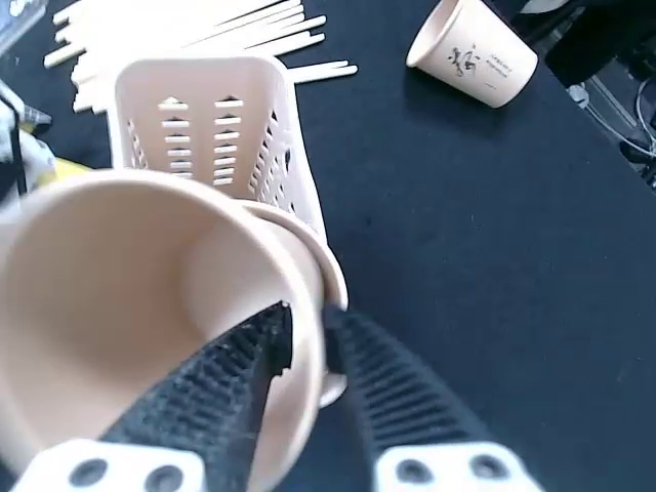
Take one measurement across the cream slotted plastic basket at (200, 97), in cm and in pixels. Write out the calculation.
True span ≈ 8.2 cm
Opposite edges: (113, 84), (305, 151)
Span in the image = sqrt((305 - 113)^2 + (151 - 84)^2) = 203 px
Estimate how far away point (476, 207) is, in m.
0.373
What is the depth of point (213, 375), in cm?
9.9
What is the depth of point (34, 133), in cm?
29.4
